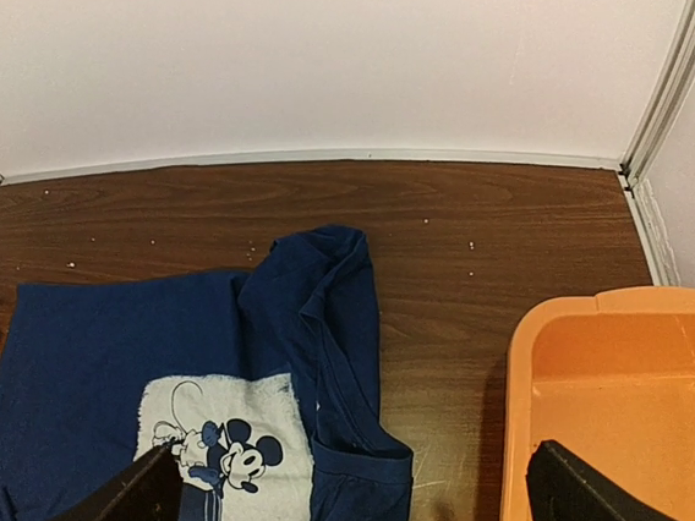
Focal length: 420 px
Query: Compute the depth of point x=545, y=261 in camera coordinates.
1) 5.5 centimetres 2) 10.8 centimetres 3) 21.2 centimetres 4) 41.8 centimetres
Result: 4)
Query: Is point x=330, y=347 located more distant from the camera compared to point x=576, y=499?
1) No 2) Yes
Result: 2)
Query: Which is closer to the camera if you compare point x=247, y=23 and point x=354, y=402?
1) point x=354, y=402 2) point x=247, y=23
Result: 1)
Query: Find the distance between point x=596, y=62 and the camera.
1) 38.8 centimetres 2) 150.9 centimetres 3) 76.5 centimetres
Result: 1)
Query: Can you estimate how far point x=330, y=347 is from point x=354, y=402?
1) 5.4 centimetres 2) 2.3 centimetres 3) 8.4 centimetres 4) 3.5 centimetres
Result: 1)
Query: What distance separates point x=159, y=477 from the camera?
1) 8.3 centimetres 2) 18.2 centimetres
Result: 1)
